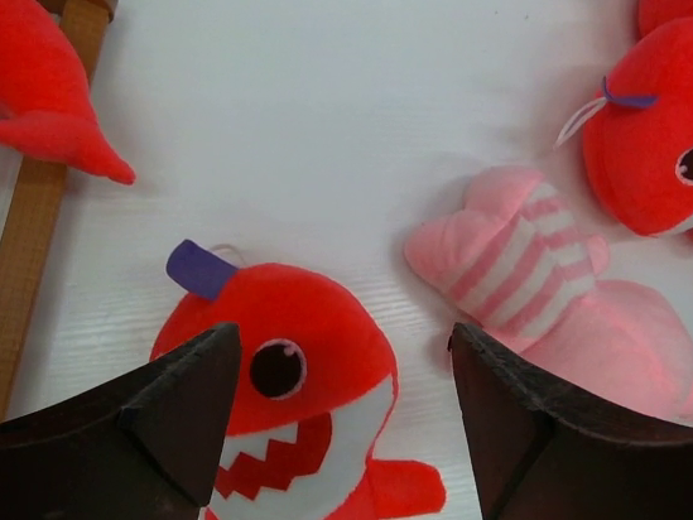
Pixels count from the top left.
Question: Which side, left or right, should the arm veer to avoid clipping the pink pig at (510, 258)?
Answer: left

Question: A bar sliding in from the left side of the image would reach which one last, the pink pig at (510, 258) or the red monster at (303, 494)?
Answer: the pink pig

